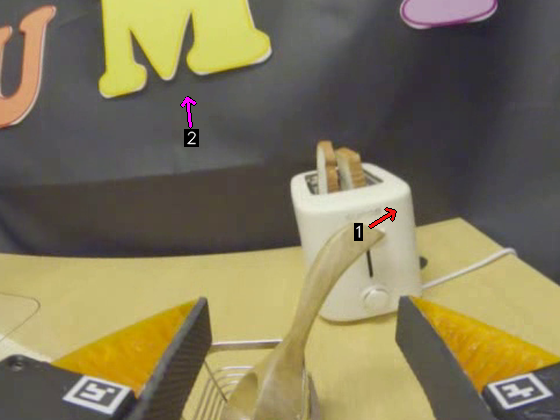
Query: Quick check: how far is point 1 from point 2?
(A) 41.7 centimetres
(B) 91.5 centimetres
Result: A
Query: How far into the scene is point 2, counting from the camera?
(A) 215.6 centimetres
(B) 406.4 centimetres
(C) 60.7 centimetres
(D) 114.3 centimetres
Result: C
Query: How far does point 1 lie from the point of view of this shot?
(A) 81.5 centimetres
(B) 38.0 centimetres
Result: B
